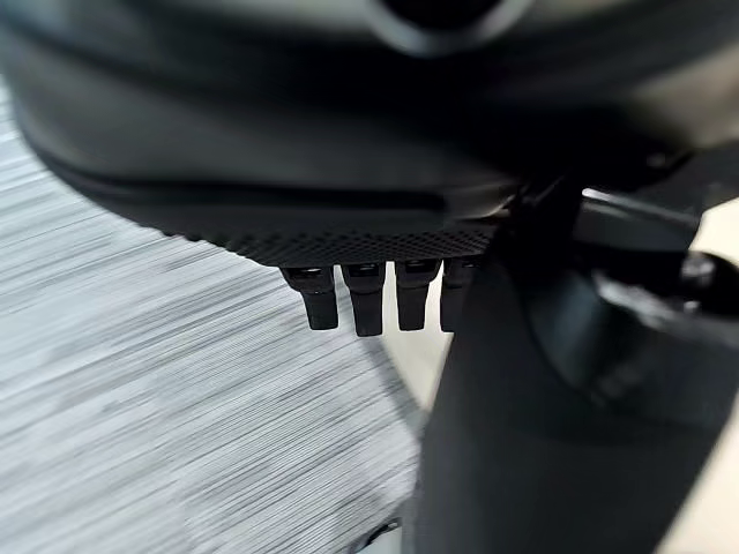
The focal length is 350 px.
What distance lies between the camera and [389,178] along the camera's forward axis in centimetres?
5.7

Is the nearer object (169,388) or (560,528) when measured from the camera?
(560,528)

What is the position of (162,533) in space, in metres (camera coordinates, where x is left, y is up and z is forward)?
(0.349, -0.378, 0.543)

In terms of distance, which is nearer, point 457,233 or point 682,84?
point 682,84

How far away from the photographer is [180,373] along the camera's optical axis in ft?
2.06

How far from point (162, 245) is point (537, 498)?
0.82 m

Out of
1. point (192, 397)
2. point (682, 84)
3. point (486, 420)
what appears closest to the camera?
point (682, 84)

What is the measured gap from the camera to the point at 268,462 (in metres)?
0.59

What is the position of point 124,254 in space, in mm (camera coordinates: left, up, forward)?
(522, 72, 698)

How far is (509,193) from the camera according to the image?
60 mm

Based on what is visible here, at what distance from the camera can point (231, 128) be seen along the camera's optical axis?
49mm

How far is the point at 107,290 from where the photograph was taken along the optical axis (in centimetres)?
67.0

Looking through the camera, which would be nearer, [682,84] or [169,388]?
[682,84]

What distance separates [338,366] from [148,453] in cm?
33.9

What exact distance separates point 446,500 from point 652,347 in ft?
0.18

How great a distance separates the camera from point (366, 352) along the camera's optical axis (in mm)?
673

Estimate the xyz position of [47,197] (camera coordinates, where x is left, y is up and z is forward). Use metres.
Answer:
(0.711, 0.194, 0.730)

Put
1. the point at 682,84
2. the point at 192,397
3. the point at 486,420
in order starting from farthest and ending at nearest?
the point at 192,397
the point at 486,420
the point at 682,84

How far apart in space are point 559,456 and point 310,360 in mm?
632

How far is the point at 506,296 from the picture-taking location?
6.4 centimetres

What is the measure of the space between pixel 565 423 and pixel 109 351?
2.573ft

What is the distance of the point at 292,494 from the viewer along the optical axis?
0.58 m

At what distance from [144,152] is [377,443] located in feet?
2.08
